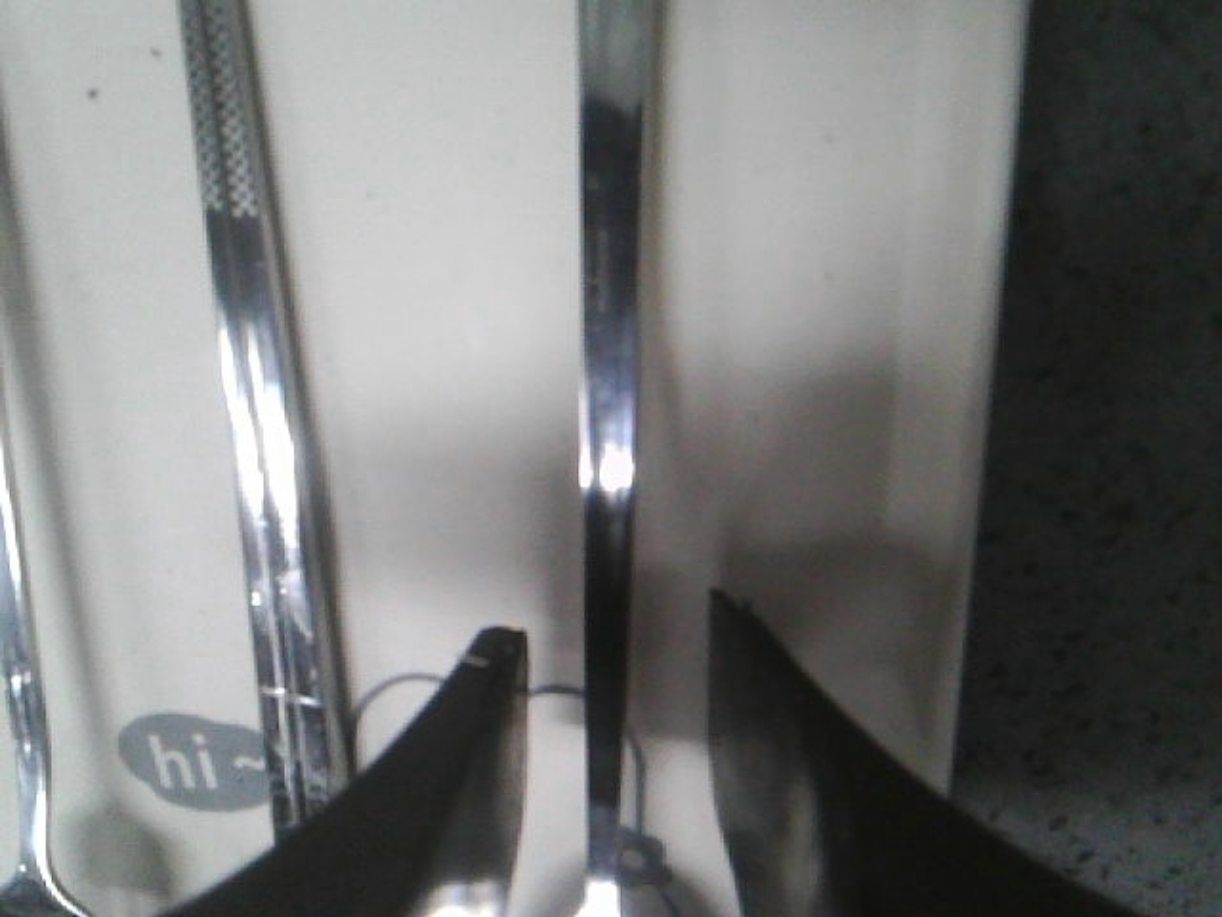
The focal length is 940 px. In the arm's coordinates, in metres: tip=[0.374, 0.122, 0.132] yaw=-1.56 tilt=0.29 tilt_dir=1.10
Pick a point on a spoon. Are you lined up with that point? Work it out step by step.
Spoon: pixel (625, 52)
Going straight down, the gripper lands at: (655, 640)
Offset right in the image ≈ -0.002 m
Offset up in the image ≈ 0.076 m
Image right, in the arm's axes = (cos(yaw), sin(yaw)) = (cos(-1.56), sin(-1.56)) = (0.011, -1.000)
Image up, in the arm's axes = (-sin(yaw), cos(yaw)) = (1.000, 0.011)
Move = offset right × image right + offset up × image up = -0.002 × (0.011, -1.000) + 0.076 × (1.000, 0.011) = (0.076, 0.003) m
Goal = tip + move = (0.374, 0.122) + (0.076, 0.003) = (0.450, 0.125) m
Distance to move = √(0.076² + 0.003²) = 0.076 m
Lined up (within 0.02 m)? 0.076 ≥ 0.02, so no
